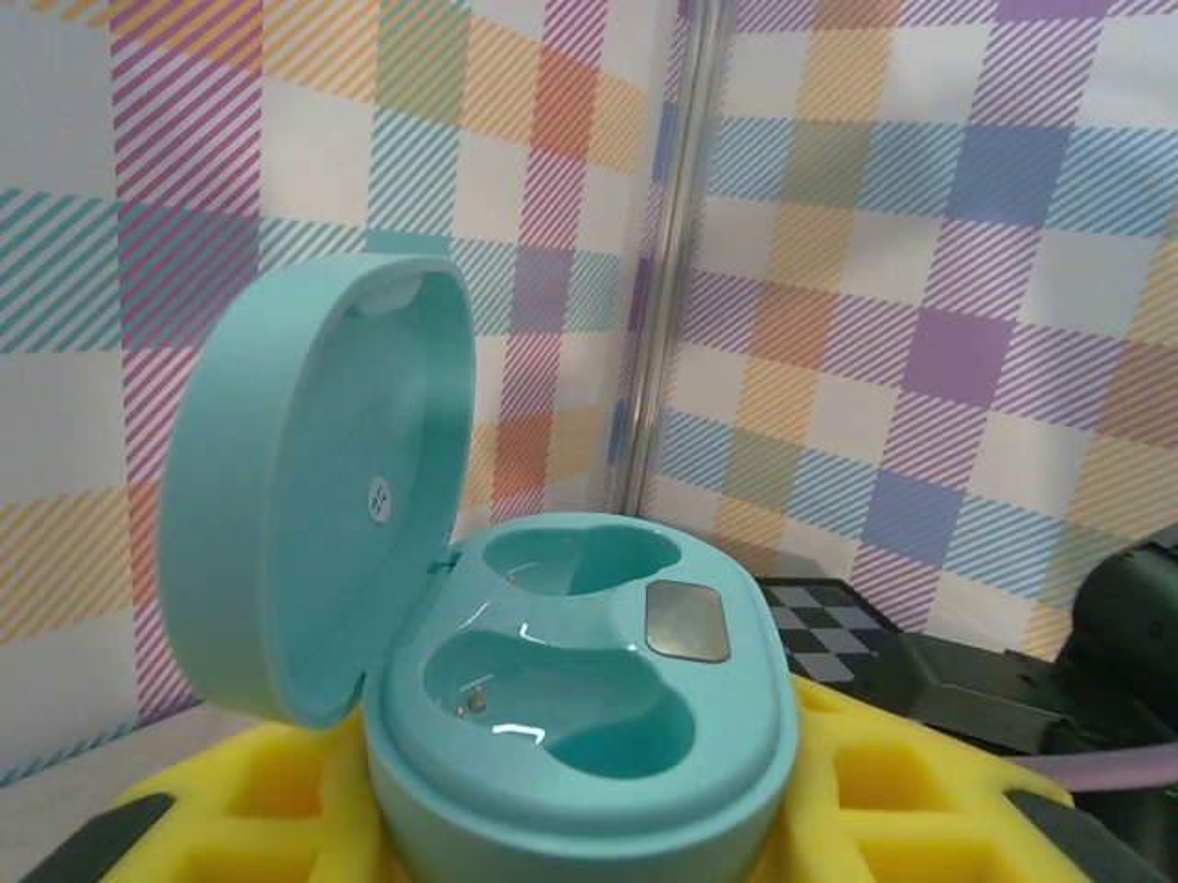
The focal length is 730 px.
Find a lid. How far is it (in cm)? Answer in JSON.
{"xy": [317, 468], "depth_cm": 7.2}
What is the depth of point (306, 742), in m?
0.069
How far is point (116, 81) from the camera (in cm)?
40.1
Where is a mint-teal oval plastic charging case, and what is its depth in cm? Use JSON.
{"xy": [565, 679], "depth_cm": 7.0}
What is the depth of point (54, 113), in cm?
38.2
